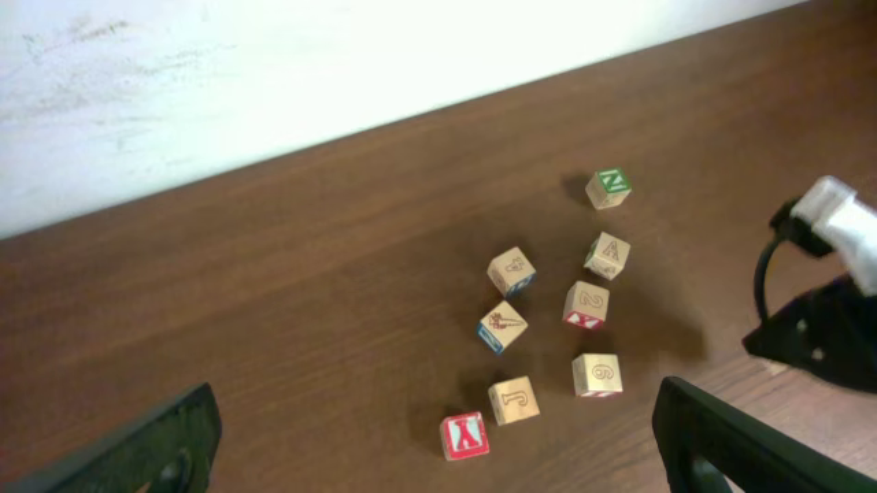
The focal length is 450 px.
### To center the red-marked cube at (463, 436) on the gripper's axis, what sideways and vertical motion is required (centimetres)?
1.9 cm to the right / 20.7 cm down.

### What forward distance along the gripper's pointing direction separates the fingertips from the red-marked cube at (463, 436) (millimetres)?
170 mm.

